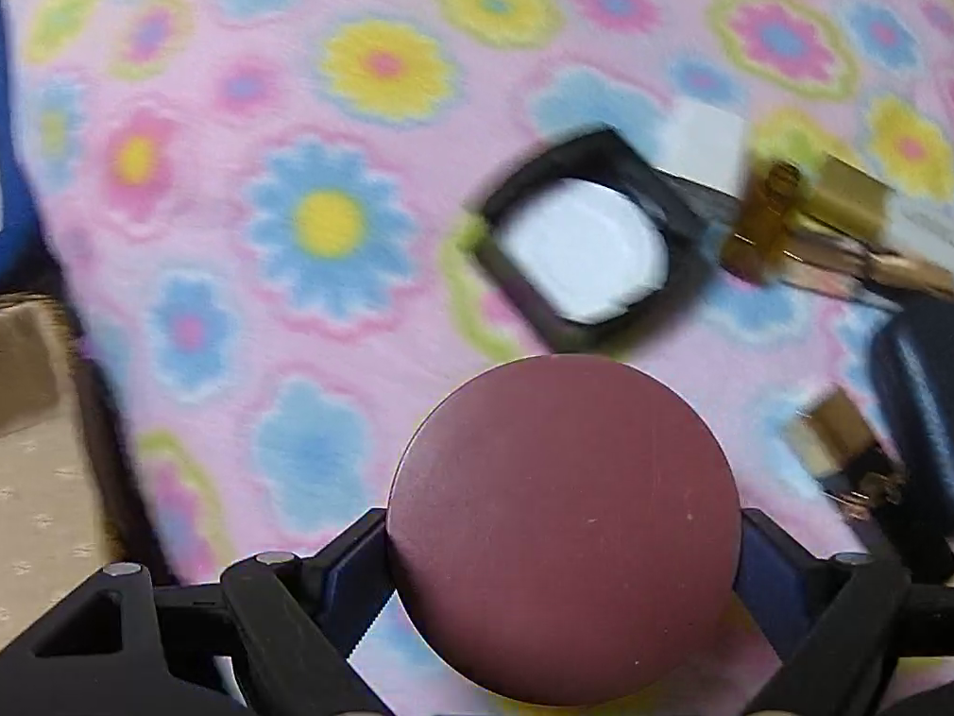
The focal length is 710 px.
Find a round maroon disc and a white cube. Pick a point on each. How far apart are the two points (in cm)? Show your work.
Round maroon disc: pixel (560, 528), depth ≈ 12.7 cm
White cube: pixel (706, 141), depth ≈ 25.3 cm
Gap across the image ≈ 12.5 cm
Depth gap = 25.3 − 12.7 = 12.6 cm
Total distance = √(gap across the image² + depth gap²) = √(12.5² + 12.6²) = 17.7 cm
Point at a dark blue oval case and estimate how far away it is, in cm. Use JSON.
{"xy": [947, 424], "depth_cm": 21.0}
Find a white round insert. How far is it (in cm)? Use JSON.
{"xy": [588, 240], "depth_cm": 24.1}
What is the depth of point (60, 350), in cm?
26.5
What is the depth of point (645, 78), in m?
0.283
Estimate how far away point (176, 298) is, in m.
0.237
